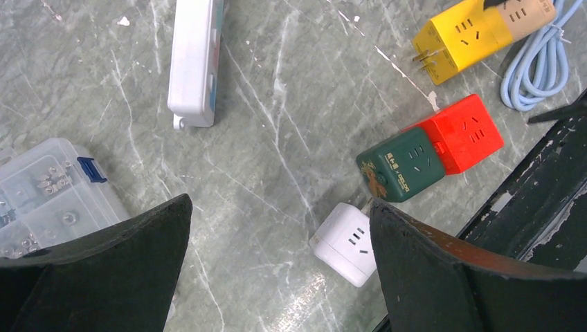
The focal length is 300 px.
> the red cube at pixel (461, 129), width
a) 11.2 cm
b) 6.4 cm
b
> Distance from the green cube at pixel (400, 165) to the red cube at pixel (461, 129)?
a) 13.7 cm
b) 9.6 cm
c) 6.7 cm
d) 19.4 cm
c
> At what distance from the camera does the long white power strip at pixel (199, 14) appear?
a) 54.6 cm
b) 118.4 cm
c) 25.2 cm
c
